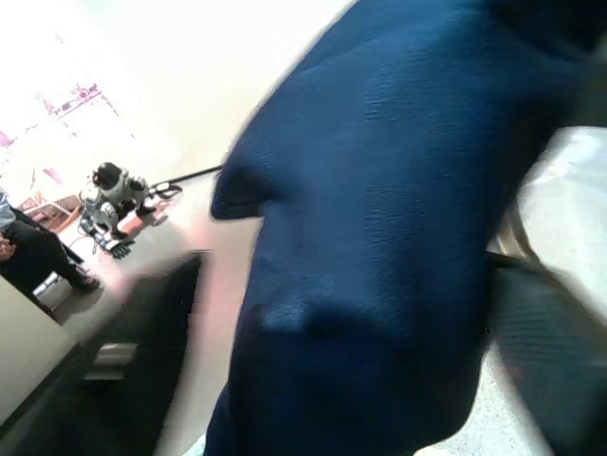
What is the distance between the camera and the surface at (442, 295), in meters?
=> Its depth is about 0.083 m.
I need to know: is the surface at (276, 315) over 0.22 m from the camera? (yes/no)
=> No
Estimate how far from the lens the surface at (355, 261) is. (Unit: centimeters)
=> 8.6 cm, roughly.
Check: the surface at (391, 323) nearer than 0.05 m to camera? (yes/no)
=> No
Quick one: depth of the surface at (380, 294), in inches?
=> The surface at (380, 294) sits about 3.2 in away.
